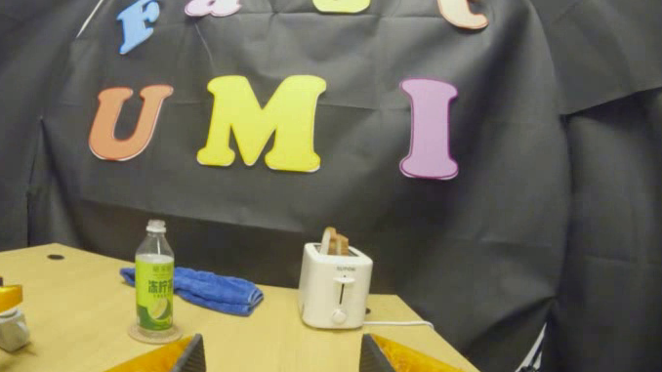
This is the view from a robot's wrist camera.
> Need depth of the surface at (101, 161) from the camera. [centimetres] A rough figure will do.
87 centimetres.
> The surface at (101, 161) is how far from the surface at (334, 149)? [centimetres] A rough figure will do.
80 centimetres.
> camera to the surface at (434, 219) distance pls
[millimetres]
765 millimetres.
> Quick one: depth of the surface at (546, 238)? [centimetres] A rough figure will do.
68 centimetres.
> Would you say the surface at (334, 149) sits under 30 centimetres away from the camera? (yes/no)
No.
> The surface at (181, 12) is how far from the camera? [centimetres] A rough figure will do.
98 centimetres.
